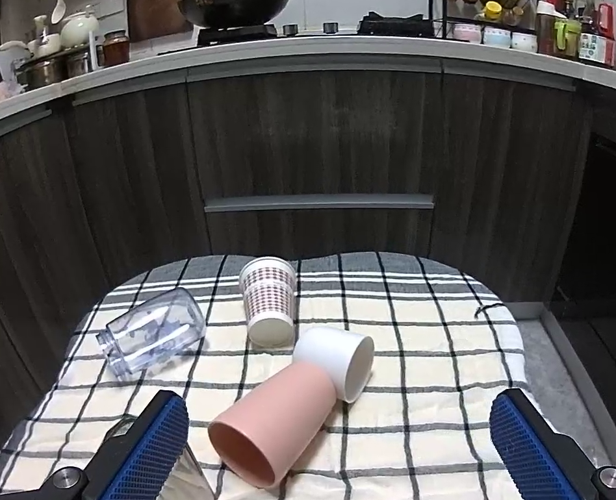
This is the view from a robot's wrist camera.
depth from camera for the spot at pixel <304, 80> 85.9 centimeters
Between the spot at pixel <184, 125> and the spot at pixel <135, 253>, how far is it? 42.5 centimeters
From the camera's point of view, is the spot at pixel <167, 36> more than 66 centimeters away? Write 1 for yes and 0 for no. 1
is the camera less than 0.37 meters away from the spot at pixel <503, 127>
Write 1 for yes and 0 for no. 0
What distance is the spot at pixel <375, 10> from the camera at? 124.3 centimeters
